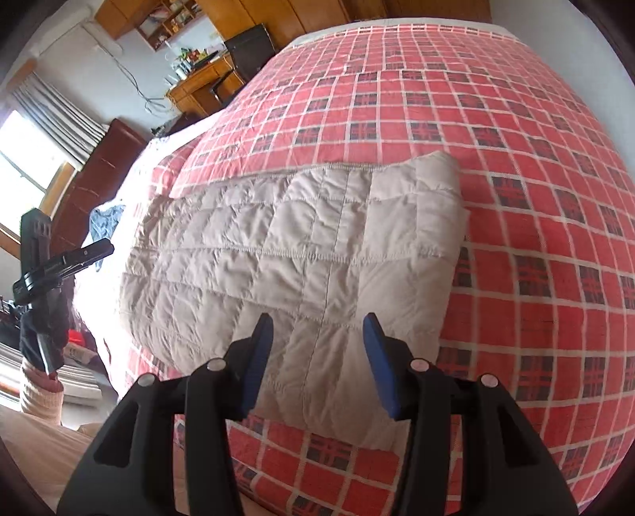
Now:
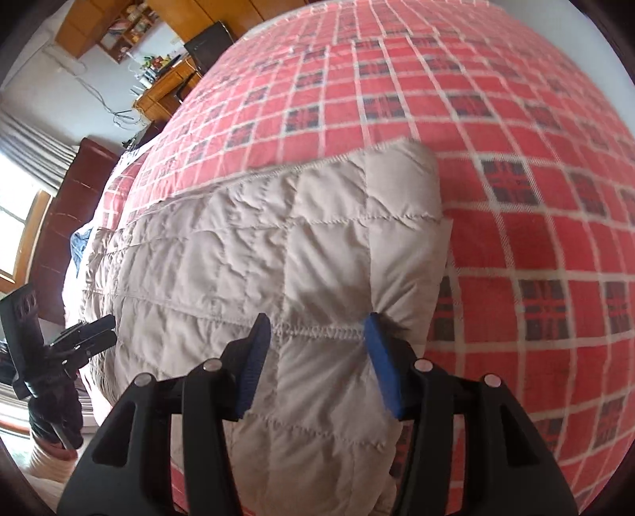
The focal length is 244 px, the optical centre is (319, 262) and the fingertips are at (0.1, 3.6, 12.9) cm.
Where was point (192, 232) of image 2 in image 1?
[281, 201]
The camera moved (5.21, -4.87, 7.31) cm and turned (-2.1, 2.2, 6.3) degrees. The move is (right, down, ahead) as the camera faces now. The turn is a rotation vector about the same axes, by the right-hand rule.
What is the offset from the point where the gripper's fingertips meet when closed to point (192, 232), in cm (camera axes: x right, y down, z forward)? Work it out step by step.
Same point in image 1: (281, 201)
Lens distortion: too large to triangulate
Depth ≈ 20.1 cm
Right of the camera ≈ -11.6 cm
Down from the camera ≈ -2.8 cm
From the fingertips = (right, down, depth) - fingertips = (-11.6, -2.8, 20.1) - (0.1, 3.6, 12.9) = (-11.7, -6.4, 7.2) cm
Would closing now pinch that exact spot? no
